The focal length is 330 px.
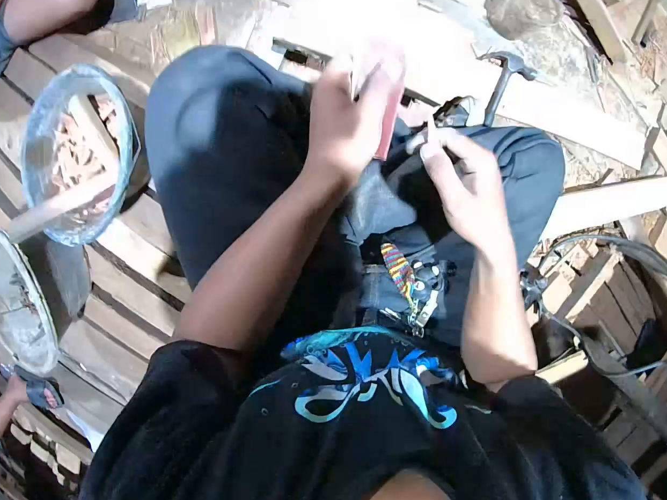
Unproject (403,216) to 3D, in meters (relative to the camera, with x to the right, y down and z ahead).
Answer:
(0.101, -0.048, 0.468)

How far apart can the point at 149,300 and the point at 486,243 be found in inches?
25.11

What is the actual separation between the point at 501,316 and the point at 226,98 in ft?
1.120

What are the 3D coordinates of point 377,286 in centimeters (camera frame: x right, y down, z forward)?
(5.5, 4.7, 41.3)

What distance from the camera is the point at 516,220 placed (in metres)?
0.399

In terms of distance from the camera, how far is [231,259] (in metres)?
0.299

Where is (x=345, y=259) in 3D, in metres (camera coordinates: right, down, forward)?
(0.016, 0.012, 0.423)

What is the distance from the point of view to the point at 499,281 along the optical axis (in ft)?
0.969

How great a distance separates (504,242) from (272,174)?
0.739 ft

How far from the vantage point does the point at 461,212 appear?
0.880 ft

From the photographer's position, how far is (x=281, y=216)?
281 millimetres

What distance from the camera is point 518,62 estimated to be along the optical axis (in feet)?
1.686

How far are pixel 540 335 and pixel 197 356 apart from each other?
0.797 meters

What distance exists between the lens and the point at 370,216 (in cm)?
46.2

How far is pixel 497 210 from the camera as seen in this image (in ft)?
0.888

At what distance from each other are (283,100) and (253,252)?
5.28 inches

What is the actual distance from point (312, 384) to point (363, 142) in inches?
8.02

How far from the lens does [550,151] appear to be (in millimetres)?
384
